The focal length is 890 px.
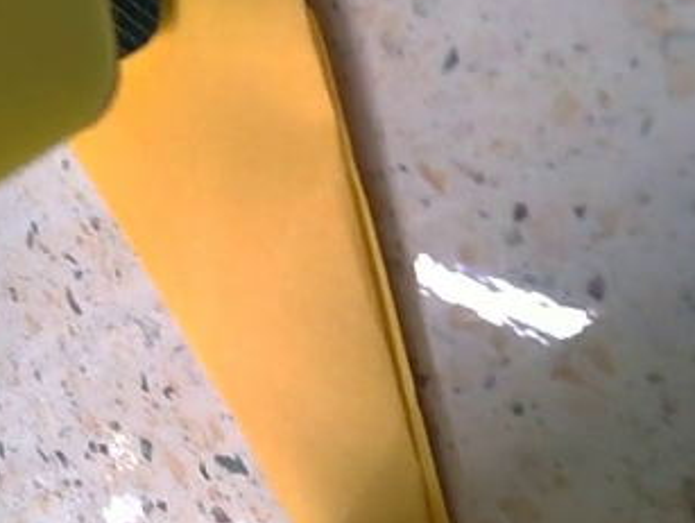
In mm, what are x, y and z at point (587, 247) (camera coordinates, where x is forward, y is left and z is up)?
(69, -18, 1)

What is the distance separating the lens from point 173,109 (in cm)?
9.5

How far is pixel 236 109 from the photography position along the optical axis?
3.50 inches

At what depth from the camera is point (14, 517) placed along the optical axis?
0.156 m

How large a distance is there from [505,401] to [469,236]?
15 mm

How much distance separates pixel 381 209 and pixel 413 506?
0.029 m

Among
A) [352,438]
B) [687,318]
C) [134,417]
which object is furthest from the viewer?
[134,417]

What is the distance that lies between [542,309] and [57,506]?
0.334ft

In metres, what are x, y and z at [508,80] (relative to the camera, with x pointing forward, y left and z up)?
(0.070, -0.012, 0.014)

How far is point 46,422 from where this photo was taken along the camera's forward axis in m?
0.138

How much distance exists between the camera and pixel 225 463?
0.109 meters

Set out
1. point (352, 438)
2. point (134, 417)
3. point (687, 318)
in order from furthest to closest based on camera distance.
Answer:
point (134, 417)
point (352, 438)
point (687, 318)

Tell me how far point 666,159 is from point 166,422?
2.94 inches

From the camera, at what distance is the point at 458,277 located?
0.078 metres

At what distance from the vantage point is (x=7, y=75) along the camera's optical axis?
0.051 metres

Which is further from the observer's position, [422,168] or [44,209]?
[44,209]

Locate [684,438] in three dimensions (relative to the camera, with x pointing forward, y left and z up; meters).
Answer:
(0.068, -0.026, -0.013)

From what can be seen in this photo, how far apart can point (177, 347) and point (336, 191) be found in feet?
0.121

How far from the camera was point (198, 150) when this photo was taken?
94 mm

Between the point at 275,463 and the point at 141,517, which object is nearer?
the point at 275,463

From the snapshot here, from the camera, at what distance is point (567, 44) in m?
0.066

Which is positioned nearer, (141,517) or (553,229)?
(553,229)
